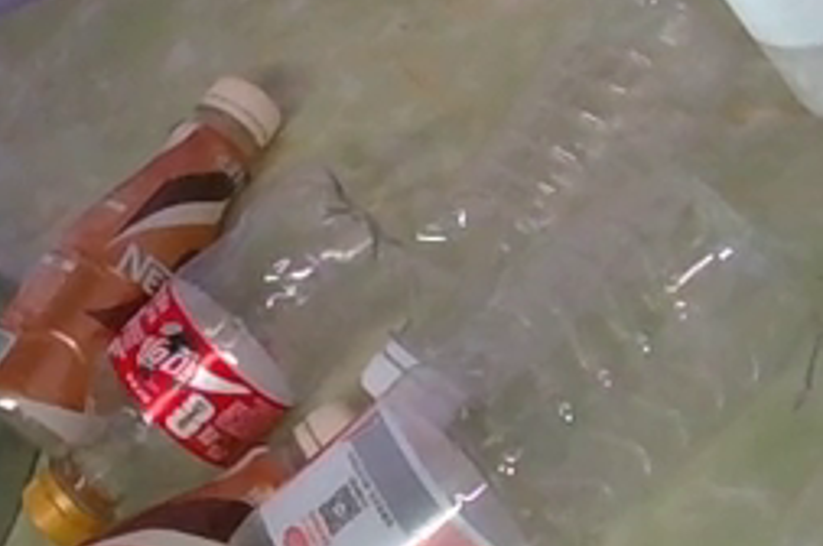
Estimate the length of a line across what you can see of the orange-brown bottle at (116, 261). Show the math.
Real size ≈ 16.2 cm
Edge pixels: (14, 415), (238, 80)
Size in pixels = √((238 − 14)² + (415 − 80)²) = 403 px
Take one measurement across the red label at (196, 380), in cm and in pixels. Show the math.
Real size ≈ 3.2 cm
Edge pixels: (154, 420), (225, 353)
Size in pixels = √((225 − 154)² + (420 − 353)²) = 98 px
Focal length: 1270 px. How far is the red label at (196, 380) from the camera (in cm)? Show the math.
Depth = focal length × real size / size in pixels = 1270 × 3.2 / 98 = 41.5 cm
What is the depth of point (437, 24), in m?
0.524
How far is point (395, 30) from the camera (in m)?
0.535
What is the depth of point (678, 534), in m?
0.358
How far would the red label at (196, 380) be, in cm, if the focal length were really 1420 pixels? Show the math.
Depth = focal length × real size / size in pixels = 1420 × 3.2 / 98 = 46.4 cm
